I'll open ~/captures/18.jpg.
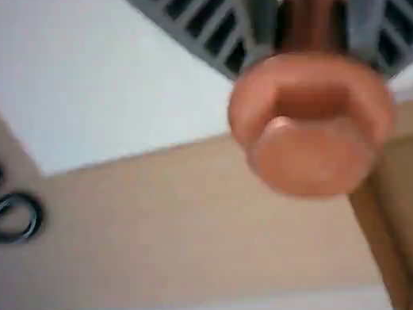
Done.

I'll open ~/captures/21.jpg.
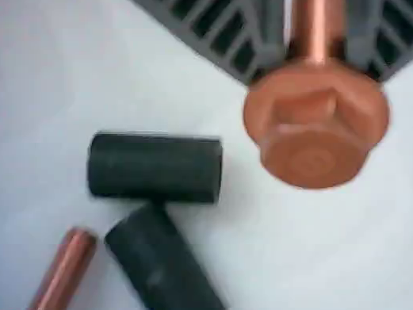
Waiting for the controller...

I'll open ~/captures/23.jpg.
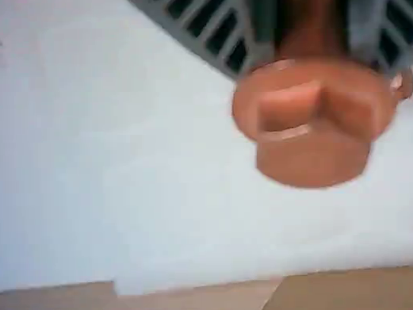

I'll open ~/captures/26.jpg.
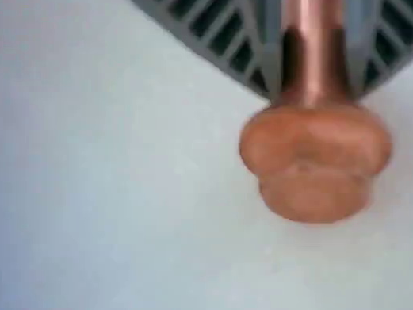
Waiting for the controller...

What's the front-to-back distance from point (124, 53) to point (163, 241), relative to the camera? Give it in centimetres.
2.7 centimeters.
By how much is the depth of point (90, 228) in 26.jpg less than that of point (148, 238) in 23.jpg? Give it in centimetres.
13.9 centimeters.
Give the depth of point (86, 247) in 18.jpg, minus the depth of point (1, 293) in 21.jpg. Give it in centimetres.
12.5 centimeters.
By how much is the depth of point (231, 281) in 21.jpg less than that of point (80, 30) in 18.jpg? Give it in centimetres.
4.9 centimeters.
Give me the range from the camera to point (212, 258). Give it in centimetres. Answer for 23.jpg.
26.7 centimeters.
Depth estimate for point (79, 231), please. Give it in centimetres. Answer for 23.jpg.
25.7 centimeters.
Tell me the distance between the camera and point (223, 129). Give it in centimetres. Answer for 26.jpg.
11.7 centimeters.
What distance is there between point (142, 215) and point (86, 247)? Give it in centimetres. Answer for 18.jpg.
6.7 centimeters.
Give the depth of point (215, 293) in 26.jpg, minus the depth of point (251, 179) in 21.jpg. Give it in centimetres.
-7.1 centimeters.
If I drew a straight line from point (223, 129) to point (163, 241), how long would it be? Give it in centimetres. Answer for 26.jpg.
4.8 centimeters.
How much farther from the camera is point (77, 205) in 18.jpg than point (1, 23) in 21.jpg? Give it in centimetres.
17.5 centimeters.
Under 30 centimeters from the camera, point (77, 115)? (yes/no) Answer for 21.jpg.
Yes.
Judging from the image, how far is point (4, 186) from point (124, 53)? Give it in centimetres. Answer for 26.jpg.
5.8 centimeters.
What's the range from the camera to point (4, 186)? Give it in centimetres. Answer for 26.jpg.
11.7 centimeters.
